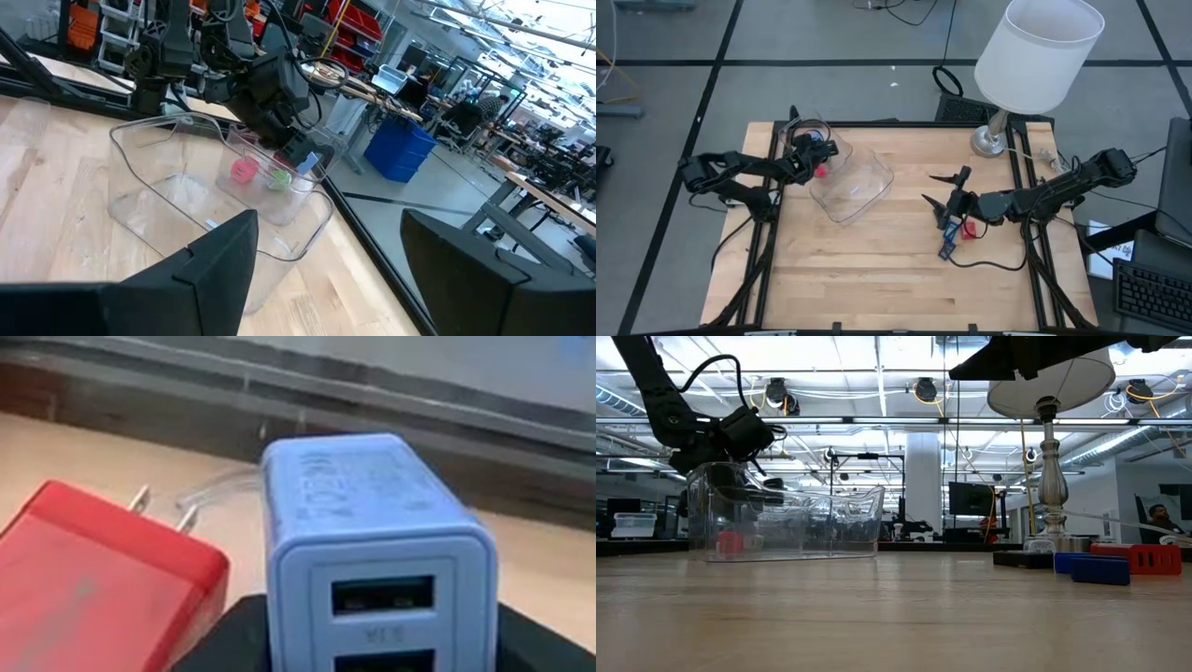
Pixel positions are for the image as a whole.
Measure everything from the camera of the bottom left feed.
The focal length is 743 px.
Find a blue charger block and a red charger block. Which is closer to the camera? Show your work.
Blue charger block: pixel (378, 645), depth ≈ 8.6 cm
Red charger block: pixel (42, 625), depth ≈ 14.0 cm
Comparison: 8.6 < 14.0
Closer: blue charger block
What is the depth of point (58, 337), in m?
0.213
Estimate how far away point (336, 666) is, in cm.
8.8
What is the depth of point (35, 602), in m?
0.144
